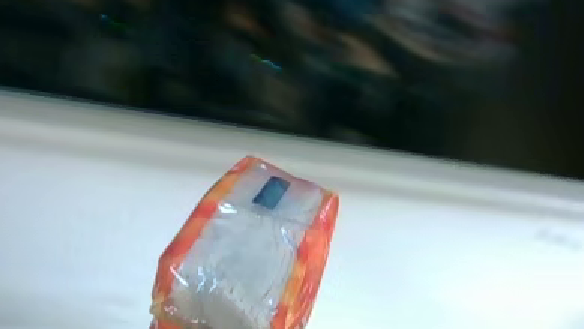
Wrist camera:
For this image, determine the depth of the spot at (506,200). Roughly is fine.
Answer:
That's 60 centimeters.
Depth to the spot at (35,156), please. Roughly is fine.
Answer:
Approximately 45 centimeters.
How far into the scene is the spot at (574,250), counting from the camera? Roughly is fine.
Answer:
The depth is 64 centimeters.
Estimate, in the real 3D scene, the distance from the spot at (137,320) to the spot at (574,250). Roughly is fine.
Answer:
Close to 56 centimeters.
depth from camera for the spot at (137,320)
Roughly is fine.
Answer:
About 57 centimeters.
Which one is more distant from the lens: the spot at (224,137) or the spot at (248,93)?
Answer:
Looks like the spot at (248,93).
What is the depth value of the spot at (270,72)? Roughly is fine.
Answer:
Maybe 69 centimeters.
